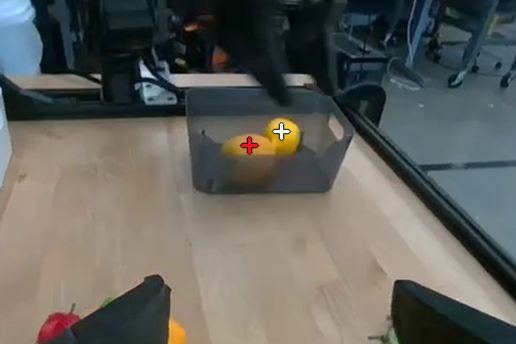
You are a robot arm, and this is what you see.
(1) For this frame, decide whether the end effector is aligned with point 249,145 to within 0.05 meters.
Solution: Yep.
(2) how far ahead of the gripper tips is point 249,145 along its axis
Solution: Around 0.390 meters.
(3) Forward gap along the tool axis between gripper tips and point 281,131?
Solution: Around 0.439 meters.
